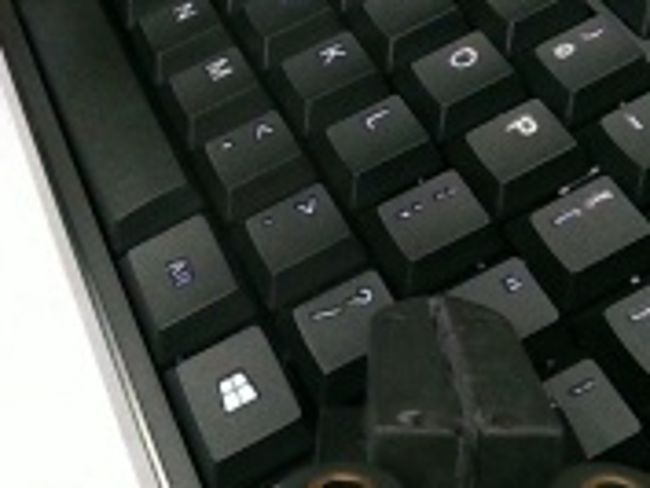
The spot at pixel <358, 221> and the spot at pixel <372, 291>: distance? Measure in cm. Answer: Approx. 1.7 centimeters
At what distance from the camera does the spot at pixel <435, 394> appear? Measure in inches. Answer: Approx. 2.8 inches
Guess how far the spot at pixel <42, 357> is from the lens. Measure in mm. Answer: Approx. 145 millimeters
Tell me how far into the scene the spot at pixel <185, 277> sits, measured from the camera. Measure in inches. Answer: Approx. 5.1 inches
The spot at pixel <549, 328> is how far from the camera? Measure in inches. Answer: Approx. 4.4 inches
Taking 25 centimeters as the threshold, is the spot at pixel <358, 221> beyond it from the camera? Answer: No
